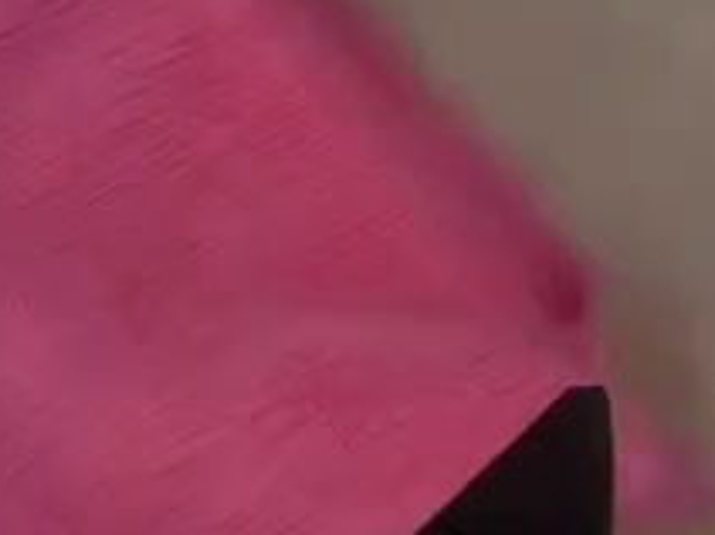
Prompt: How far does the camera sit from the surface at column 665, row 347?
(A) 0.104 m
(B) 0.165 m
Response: B

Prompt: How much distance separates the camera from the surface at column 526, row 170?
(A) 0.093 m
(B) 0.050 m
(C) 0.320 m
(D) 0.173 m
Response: D

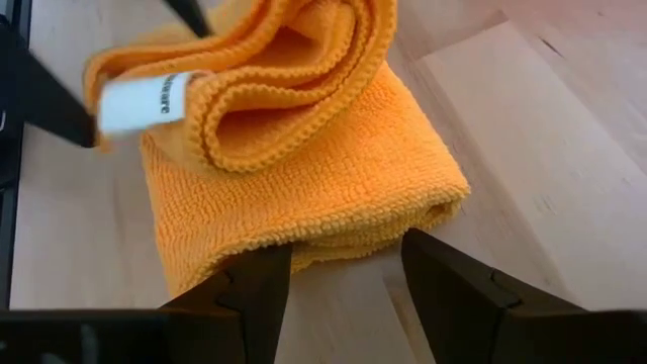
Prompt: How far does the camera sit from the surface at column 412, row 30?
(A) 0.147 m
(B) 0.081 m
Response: A

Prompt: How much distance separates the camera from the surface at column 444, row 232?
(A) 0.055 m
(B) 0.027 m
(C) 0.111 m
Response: C

